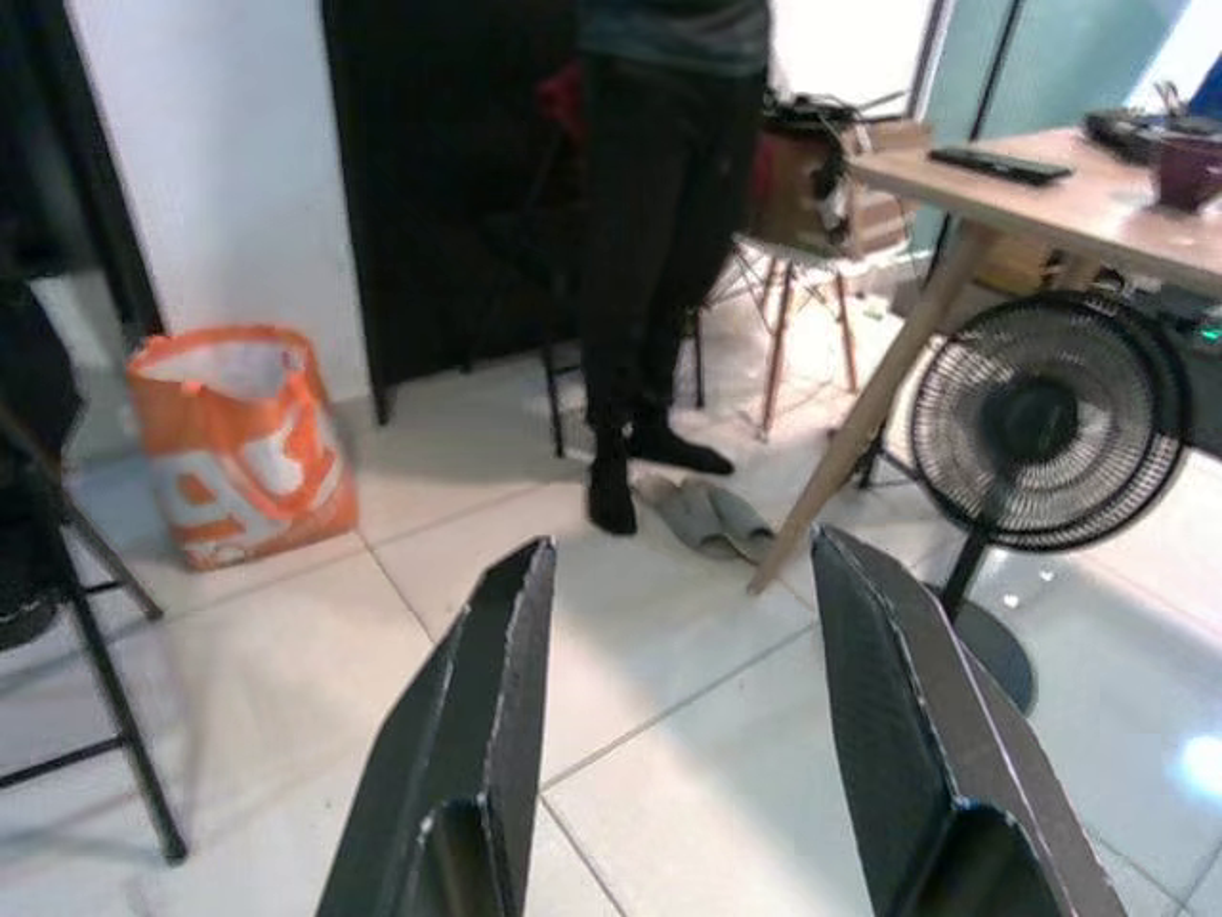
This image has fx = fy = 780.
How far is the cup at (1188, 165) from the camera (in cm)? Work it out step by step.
Real span ≈ 7.8 cm
Edges: (1188, 138), (1188, 211)
Span in the image = 211 - 138 = 73 px
Depth = focal length · real span / span in the image = 780 · 7.8 / 73 = 83.3 cm
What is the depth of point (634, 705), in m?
1.057
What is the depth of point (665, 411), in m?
1.488
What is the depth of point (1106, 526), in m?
0.930
